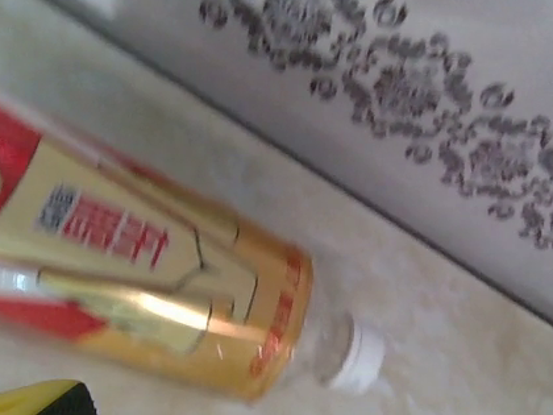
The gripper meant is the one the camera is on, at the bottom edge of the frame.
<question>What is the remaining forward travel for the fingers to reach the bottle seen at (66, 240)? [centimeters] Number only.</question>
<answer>6.2</answer>
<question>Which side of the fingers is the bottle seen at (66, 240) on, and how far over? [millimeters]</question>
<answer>82 left</answer>
